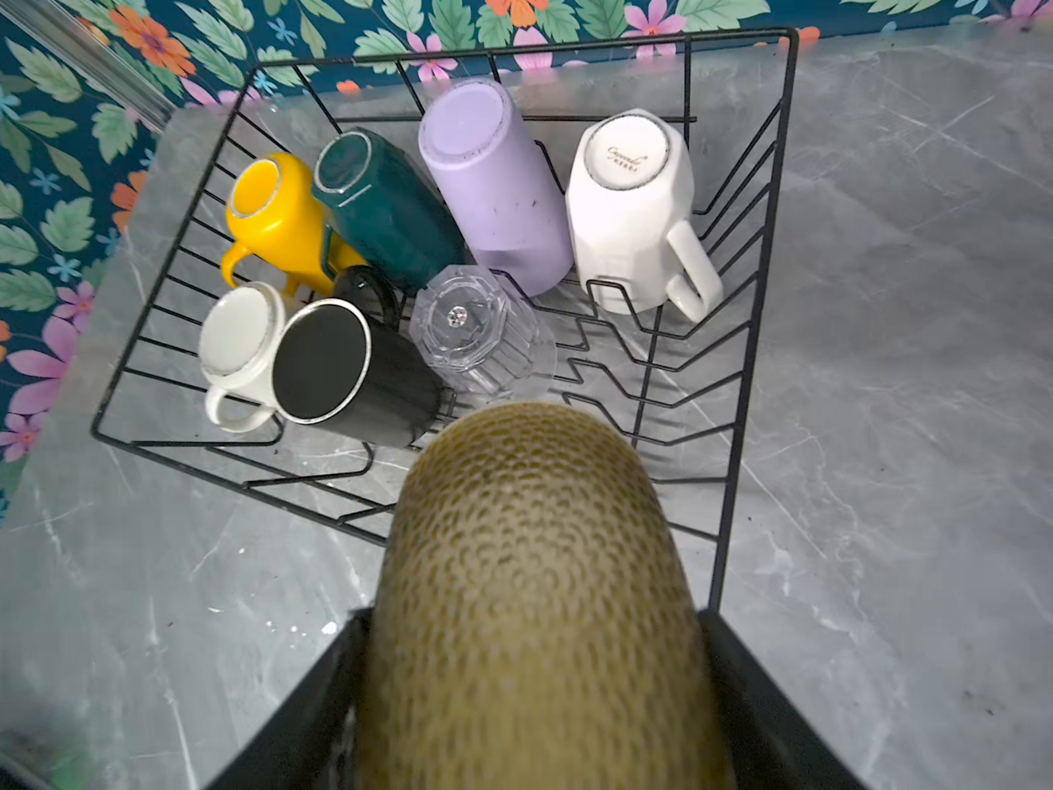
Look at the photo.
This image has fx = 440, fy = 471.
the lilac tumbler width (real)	7 cm
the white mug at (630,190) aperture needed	7 cm
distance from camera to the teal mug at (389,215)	31 cm
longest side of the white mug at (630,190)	12 cm
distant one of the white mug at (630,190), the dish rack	The dish rack
